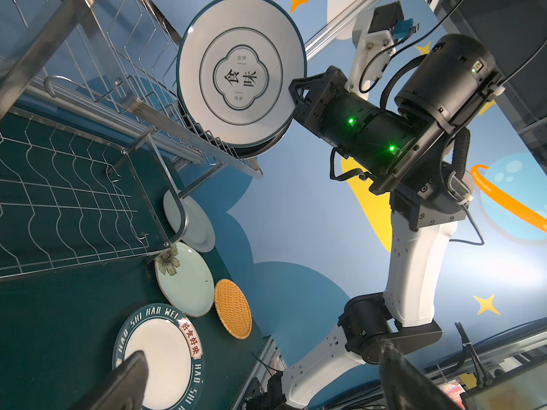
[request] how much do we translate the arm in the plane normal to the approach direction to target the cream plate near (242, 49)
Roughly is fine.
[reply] Left 0.03 meters, up 0.15 meters.
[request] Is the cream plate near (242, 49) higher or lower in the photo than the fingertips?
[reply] Higher.
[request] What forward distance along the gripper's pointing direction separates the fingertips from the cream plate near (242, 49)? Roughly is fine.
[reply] 0.35 meters.
